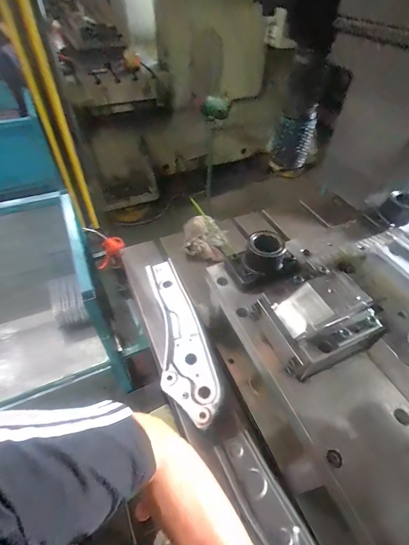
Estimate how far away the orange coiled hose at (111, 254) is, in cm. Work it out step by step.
Endpoints: (105, 238), (105, 268)
Actual span ~ 10.0 cm
Span in pixels = 268 - 238 = 30 px
Focal length ~ 290 px
Depth = focal length * actual span / span in pixels = 290 * 10.0 / 30 = 96.7 cm
